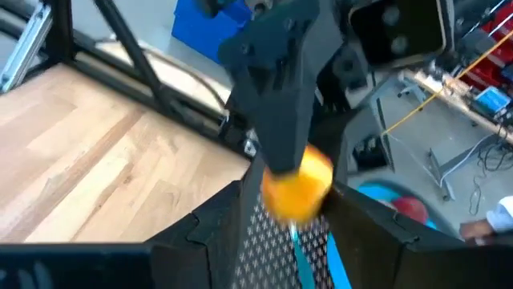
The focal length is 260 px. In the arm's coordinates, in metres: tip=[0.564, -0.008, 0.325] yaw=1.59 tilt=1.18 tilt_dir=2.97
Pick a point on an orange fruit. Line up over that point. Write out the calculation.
Orange fruit: pixel (294, 192)
Where the gripper would land: (282, 190)
Error right in the picture ≈ -0.002 m
Error up in the picture ≈ -0.008 m
Picture right, in the arm's axes = (cos(yaw), sin(yaw)) = (cos(1.59), sin(1.59)) = (-0.019, 1.000)
Picture up, in the arm's axes = (-sin(yaw), cos(yaw)) = (-1.000, -0.019)
Move = error right · picture right + error up · picture up = -0.002 · (-0.019, 1.000) + (-0.008) · (-1.000, -0.019) = (0.008, -0.002) m
Goal = tip + move = (0.564, -0.008) + (0.008, -0.002) = (0.572, -0.010) m
Length of the move = √(0.008² + (-0.002)²) = 0.008 m
Lined up before moving (within 0.02 m)? 0.008 < 0.02, so yes
